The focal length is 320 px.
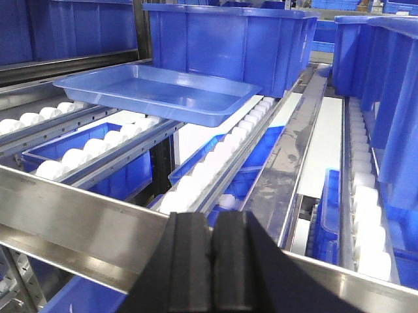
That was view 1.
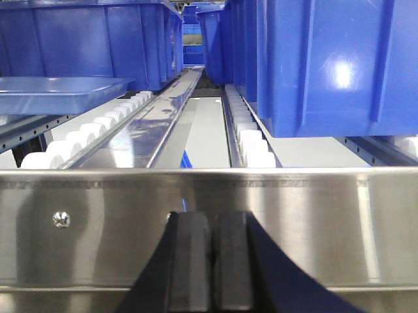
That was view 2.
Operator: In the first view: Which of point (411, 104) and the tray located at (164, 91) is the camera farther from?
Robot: The tray located at (164, 91).
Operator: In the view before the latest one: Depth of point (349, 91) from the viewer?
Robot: Around 747 millimetres.
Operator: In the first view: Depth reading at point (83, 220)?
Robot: Around 285 millimetres.
